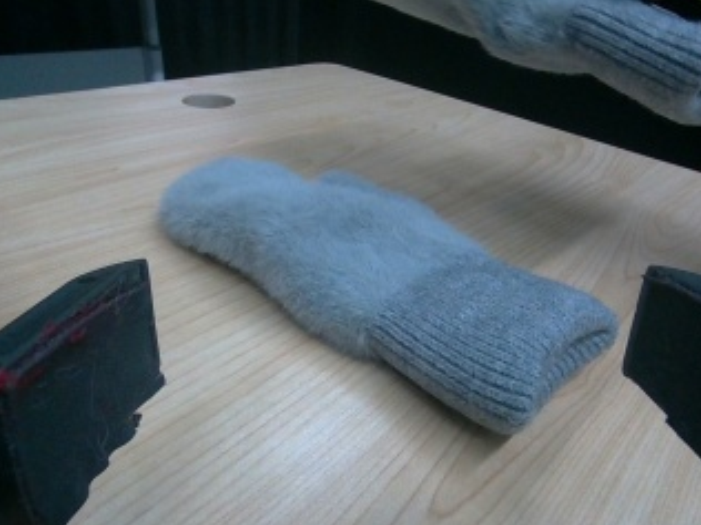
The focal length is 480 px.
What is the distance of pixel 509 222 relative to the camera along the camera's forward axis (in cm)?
30.7

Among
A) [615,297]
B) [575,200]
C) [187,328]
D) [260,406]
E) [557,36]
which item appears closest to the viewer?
[260,406]

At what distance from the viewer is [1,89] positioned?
1029mm

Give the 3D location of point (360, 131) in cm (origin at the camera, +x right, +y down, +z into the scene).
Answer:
(0.9, -11.7, 43.1)

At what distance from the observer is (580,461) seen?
16.0 cm

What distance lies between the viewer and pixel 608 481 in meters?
0.15

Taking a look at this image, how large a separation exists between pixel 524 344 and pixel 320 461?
0.250 feet

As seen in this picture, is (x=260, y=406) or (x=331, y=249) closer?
(x=260, y=406)

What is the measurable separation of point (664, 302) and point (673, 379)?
0.01 m

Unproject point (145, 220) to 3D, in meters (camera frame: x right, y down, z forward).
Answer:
(-0.114, -0.023, 0.265)

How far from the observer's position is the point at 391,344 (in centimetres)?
17.8

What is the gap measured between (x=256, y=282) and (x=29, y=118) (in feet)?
0.97

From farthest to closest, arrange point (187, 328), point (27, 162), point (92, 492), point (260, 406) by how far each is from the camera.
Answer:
point (27, 162) > point (187, 328) > point (260, 406) > point (92, 492)

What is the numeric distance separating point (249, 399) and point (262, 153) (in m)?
0.24

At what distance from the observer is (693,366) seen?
3.06 inches

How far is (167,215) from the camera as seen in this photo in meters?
0.25

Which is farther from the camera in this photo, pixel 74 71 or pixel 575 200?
pixel 74 71

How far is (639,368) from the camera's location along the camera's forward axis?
8.9cm

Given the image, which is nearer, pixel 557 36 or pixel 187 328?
pixel 187 328

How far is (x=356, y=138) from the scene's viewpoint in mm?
414

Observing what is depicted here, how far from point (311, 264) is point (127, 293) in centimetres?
12.9

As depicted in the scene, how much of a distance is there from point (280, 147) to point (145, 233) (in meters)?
0.16

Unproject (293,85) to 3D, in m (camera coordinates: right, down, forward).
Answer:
(-0.065, -0.203, 0.551)
